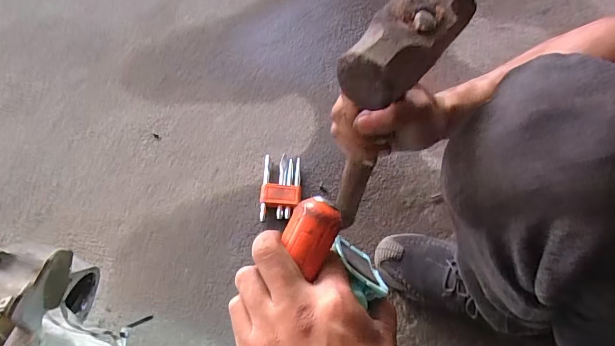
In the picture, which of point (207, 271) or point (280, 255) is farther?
point (207, 271)

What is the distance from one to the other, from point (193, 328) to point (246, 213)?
0.638 feet

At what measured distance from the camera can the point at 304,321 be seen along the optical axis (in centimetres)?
24.4

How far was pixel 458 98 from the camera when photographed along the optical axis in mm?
396

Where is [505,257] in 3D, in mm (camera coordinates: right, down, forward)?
(136, 59, 283)

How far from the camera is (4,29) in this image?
0.781 m

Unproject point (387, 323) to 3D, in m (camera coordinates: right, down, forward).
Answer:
(0.058, 0.110, 0.293)

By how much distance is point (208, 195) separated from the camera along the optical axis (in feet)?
2.173

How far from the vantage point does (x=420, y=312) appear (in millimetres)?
603

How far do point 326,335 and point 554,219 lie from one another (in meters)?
0.145

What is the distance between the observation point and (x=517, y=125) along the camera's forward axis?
234 mm

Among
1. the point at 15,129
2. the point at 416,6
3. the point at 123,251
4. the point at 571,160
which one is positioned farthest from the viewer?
the point at 15,129

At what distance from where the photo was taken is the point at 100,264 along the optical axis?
577 mm

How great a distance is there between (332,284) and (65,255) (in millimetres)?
208

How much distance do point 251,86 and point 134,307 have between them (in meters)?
0.466

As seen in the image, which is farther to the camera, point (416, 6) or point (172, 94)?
point (172, 94)

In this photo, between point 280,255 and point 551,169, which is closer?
point 551,169

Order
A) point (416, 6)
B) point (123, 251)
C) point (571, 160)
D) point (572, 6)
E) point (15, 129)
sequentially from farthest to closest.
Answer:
point (572, 6) > point (15, 129) > point (123, 251) > point (416, 6) > point (571, 160)

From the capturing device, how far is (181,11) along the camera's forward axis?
872 mm

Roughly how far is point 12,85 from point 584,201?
0.888 m

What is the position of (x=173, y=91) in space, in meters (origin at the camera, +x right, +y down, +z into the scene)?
(-0.264, -0.159, 0.766)

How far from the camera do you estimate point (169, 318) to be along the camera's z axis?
1.818 feet

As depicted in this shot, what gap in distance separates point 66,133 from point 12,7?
0.361 metres
